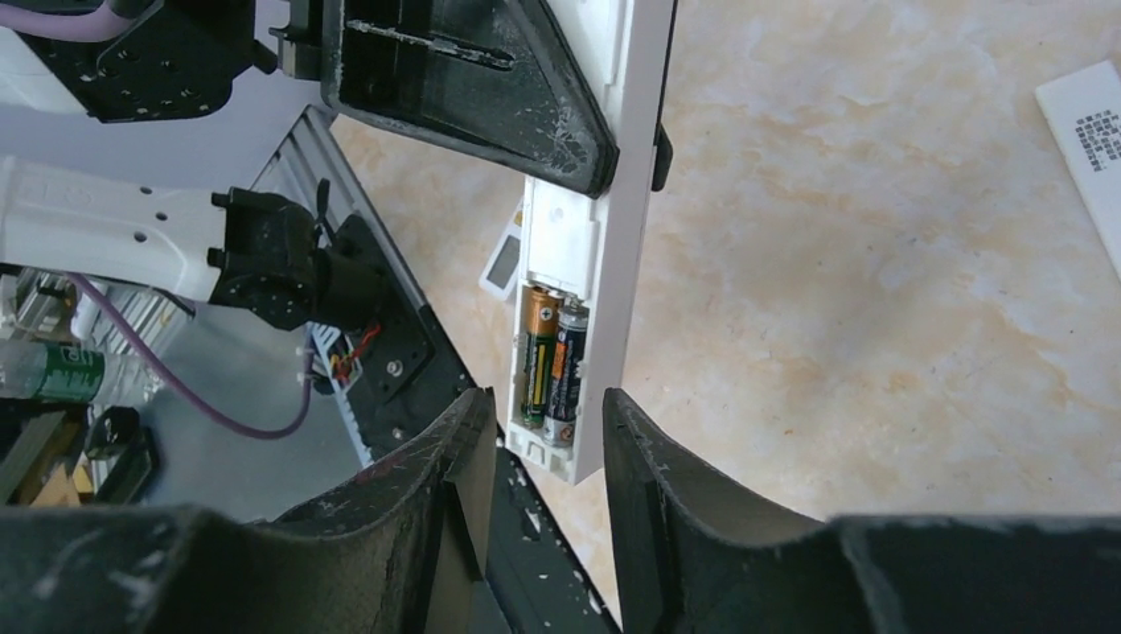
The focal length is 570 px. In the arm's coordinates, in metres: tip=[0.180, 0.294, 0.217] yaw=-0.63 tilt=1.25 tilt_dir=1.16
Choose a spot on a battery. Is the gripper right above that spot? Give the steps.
Battery: pixel (558, 432)
Spot straight below the gripper: (580, 409)
Gap right in the image ≈ -0.009 m
Gap up in the image ≈ -0.006 m
Image right, in the arm's axes = (cos(yaw), sin(yaw)) = (cos(-0.63), sin(-0.63)) = (0.808, -0.589)
Image up, in the arm's axes = (-sin(yaw), cos(yaw)) = (0.589, 0.808)
Move = gap right * image right + gap up * image up = -0.009 * (0.808, -0.589) + (-0.006) * (0.589, 0.808) = (-0.011, 0.000) m
Target = tip + move = (0.180, 0.294) + (-0.011, 0.000) = (0.169, 0.294) m
Length of the move = sqrt((-0.011)^2 + 0.000^2) = 0.011 m
Lined up (within 0.02 m)? 0.011 < 0.02, so yes
